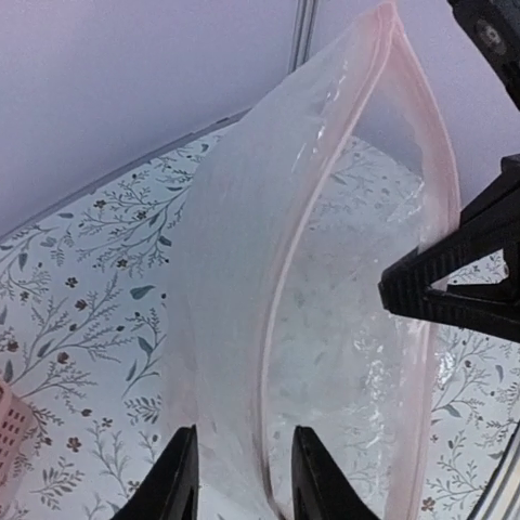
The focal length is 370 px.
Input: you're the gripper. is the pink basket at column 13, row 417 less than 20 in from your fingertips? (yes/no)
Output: yes
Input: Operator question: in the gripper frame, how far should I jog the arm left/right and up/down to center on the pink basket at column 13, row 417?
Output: left by 9.3 in, then down by 7.6 in
